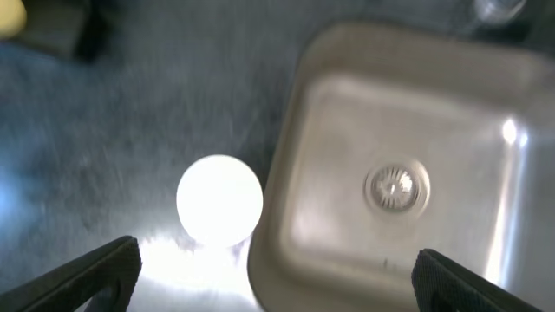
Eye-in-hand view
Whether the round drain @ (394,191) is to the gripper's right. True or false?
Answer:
True.
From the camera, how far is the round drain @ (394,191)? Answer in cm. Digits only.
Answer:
31.9
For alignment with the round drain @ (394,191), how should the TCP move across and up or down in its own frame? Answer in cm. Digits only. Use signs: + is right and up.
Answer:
12.9, -10.9
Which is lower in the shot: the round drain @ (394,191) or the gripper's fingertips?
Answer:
The gripper's fingertips.
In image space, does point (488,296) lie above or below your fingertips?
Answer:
Below.
